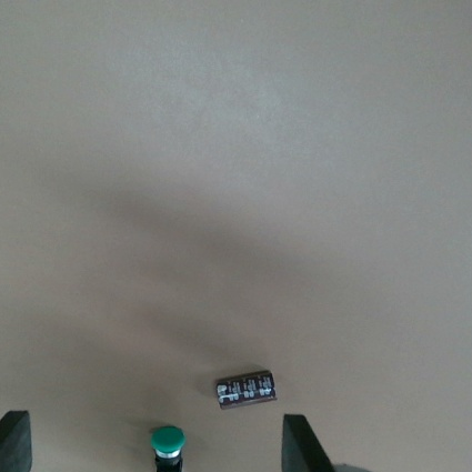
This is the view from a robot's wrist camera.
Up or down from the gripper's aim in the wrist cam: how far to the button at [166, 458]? Down: 7.2 inches.
